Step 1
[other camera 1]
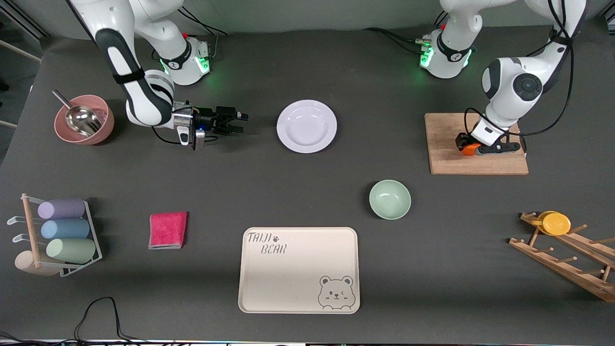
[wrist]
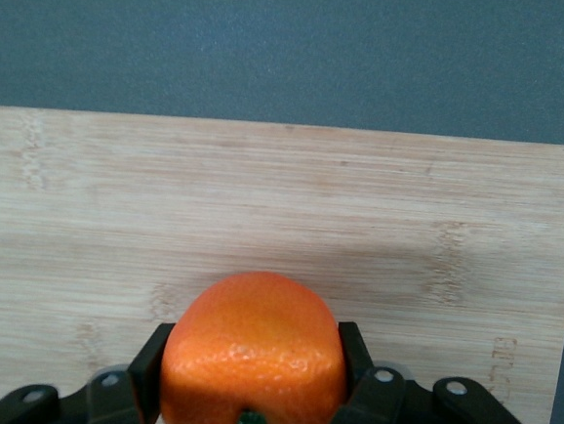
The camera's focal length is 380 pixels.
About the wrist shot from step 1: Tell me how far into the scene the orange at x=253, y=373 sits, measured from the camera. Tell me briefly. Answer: About 11.3 centimeters.
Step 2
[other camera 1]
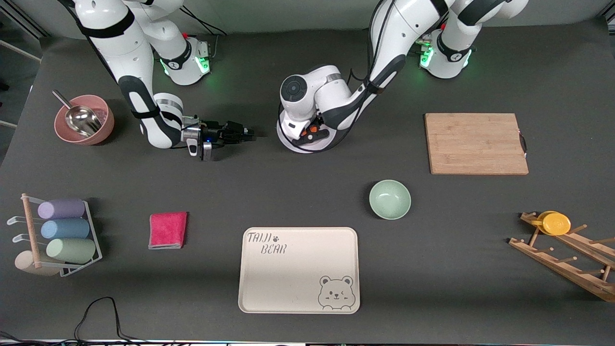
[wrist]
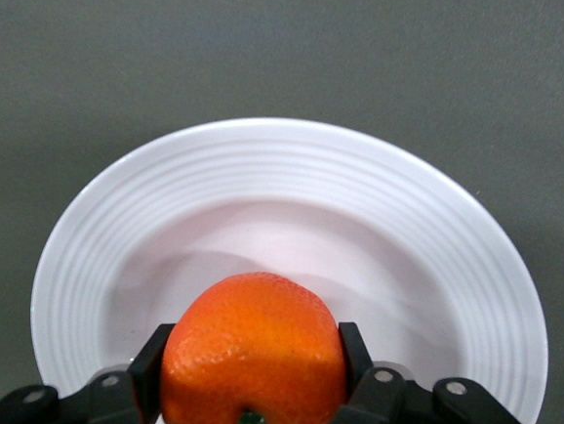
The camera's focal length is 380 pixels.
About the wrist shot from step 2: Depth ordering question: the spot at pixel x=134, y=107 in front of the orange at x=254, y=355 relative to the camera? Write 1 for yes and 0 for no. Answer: 0
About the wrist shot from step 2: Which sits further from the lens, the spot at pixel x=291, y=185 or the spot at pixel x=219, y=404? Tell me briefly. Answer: The spot at pixel x=291, y=185, by depth.
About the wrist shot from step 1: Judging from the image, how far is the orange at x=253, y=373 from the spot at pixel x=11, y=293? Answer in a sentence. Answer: It's about 13.1 centimeters.
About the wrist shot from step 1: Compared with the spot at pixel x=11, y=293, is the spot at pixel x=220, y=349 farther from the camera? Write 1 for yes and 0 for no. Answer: 0
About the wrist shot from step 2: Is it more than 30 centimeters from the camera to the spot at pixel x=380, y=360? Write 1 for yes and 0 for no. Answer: 0
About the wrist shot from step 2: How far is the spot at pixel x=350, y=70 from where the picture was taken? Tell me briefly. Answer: 15.0 centimeters from the camera.
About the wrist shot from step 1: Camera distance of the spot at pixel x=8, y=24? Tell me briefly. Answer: 16.8 centimeters.
